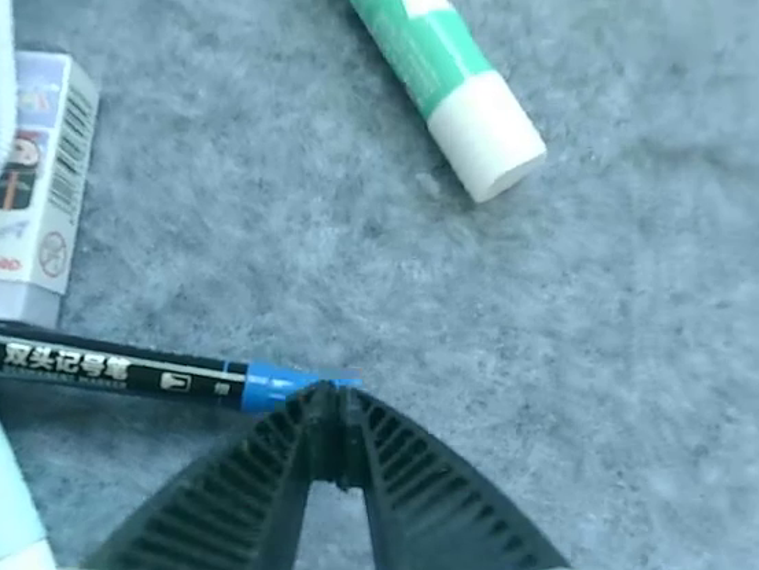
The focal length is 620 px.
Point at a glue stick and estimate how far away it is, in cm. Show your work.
Position in the image: (431, 54)
Edge pixels: (399, 78), (470, 33)
Size in the image = sqrt((470 - 399)**2 + (78 - 33)**2) = 84 px
Real size ~ 1.9 cm
Distance = focal length * real size / size in the image = 620 * 1.9 / 84 = 14.0 cm
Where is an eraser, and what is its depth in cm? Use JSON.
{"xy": [26, 184], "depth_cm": 13.3}
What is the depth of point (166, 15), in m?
0.158
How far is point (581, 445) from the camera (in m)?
0.144
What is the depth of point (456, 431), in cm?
14.4
